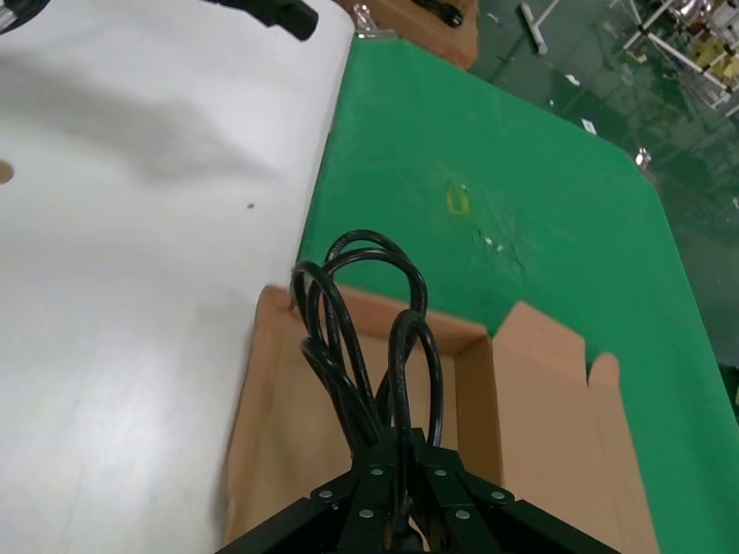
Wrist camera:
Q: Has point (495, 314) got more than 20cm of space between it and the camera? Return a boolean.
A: True
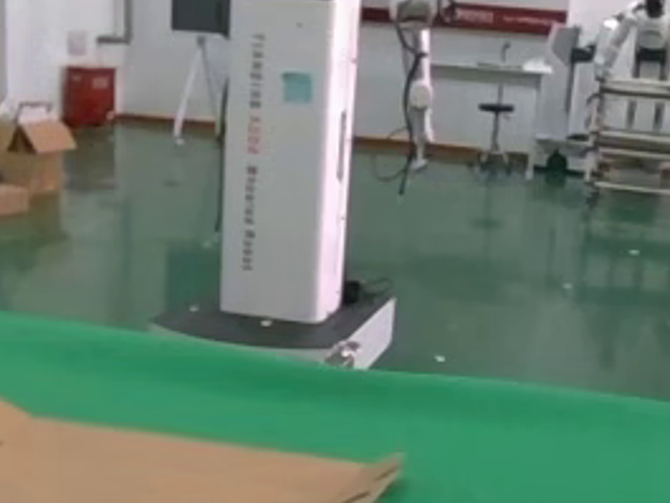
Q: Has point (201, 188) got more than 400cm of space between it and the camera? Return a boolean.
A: True
